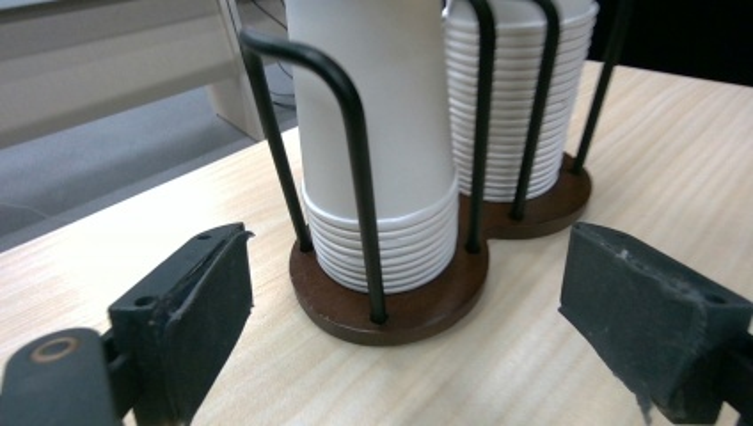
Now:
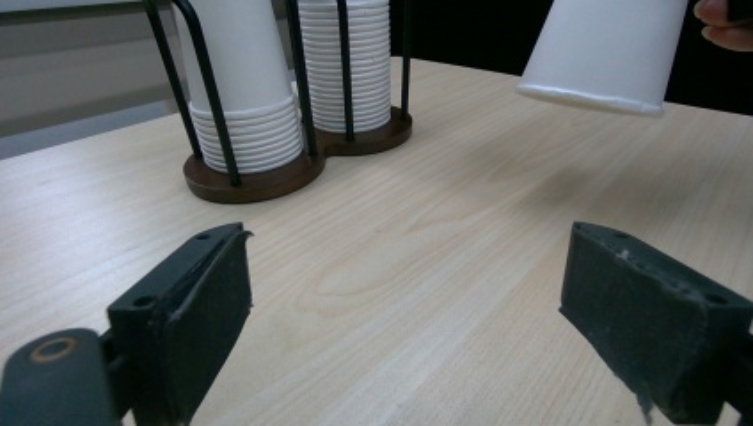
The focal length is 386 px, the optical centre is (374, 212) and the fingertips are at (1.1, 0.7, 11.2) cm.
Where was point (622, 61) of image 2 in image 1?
out of view
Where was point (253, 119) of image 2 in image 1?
[408, 228]
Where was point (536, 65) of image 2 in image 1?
out of view
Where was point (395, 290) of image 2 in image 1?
out of view
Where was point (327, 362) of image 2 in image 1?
out of view
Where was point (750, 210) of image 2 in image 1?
out of view
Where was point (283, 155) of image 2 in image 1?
[438, 263]
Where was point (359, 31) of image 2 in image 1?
[563, 62]
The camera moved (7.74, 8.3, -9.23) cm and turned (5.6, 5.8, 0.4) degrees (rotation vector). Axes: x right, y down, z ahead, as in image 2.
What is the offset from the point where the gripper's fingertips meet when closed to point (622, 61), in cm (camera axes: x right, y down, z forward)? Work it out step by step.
In image 1: out of view, so can't triangulate
Depth ≈ 19.0 cm
Right of the camera ≈ 12.4 cm
Down from the camera ≈ -7.5 cm
Offset = (right, down, depth) − fingertips = (12.4, -7.5, 19.0) − (1.1, 0.7, 11.2) = (11.3, -8.2, 7.8) cm
Is that point where the fingertips would close? no
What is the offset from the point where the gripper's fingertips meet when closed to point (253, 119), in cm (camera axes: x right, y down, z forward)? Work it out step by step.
In image 1: (408, 228)
Lens distortion: small
Corrected for the turn = (408, 228) rotated by (-5.6, -5.8, -0.4) degrees = (369, 266)
Parallax in y = 266 − 119 = 147 px
Pixels from centre = 266 − 212 = 54 px
Depth = (focal length × move down − pixels from centre × move ahead) / parallax = (386 × 8.3 − 54 × (-9.23)) / 147 = (3203.8 − (-498.42)) / 147 = 3702.22 / 147 = 25.2 cm
Right of the camera = (x − centre x) × depth / focal length = (253 − 374) × 25.2 / 386 = -7.9 cm
Down from the camera = (y − centre y) × depth / focal length = (119 − 212) × 25.2 / 386 = -6.1 cm
Offset = (right, down, depth) − fingertips = (-7.9, -6.1, 25.2) − (1.1, 0.7, 11.2) = (-9.0, -6.8, 14.0) cm
Is that point where the fingertips would close? no
